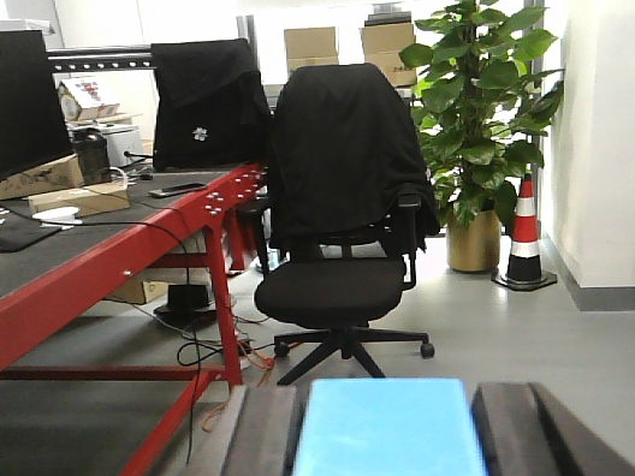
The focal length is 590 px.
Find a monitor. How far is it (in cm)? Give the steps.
Pixel: (33, 129)
Endpoints: (36, 30), (36, 166)
Size in the image = 166 - 30 = 136 px
True size ≈ 32.5 cm
Distance = focal length * true size / size in the image = 590 * 32.5 / 136 = 141.0 cm
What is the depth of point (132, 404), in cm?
206.5
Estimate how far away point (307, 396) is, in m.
0.103
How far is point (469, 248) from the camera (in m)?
2.889
